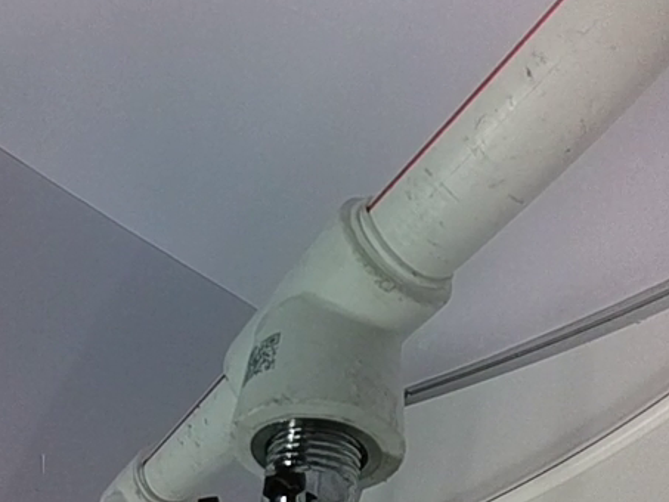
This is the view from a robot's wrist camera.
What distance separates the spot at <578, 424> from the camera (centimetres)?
Maybe 47.6 cm.

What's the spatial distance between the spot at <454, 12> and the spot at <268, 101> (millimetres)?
They're about 212 mm apart.

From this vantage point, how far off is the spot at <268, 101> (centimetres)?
Approximately 50.3 cm.

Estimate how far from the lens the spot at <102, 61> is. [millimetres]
516 mm or so.

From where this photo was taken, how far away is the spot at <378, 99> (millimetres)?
About 464 mm.

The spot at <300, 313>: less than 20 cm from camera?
Yes.

